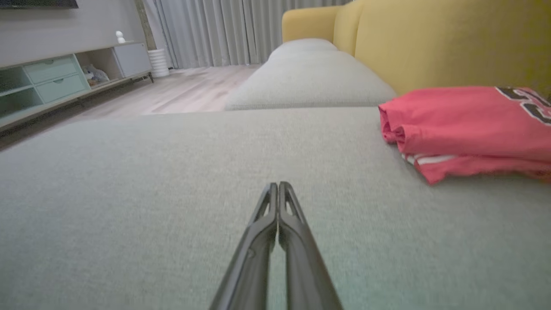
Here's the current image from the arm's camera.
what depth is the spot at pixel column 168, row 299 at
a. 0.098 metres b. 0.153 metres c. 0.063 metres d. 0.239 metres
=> b
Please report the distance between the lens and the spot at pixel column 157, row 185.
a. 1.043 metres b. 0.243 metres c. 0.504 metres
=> b
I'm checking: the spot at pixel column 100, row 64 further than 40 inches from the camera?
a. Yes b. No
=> a
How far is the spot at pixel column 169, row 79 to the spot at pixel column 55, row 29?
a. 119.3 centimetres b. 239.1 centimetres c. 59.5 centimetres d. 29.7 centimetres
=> a
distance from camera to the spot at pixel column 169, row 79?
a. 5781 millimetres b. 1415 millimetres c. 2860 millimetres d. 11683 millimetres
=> c
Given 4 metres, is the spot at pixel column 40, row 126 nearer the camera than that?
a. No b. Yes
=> b
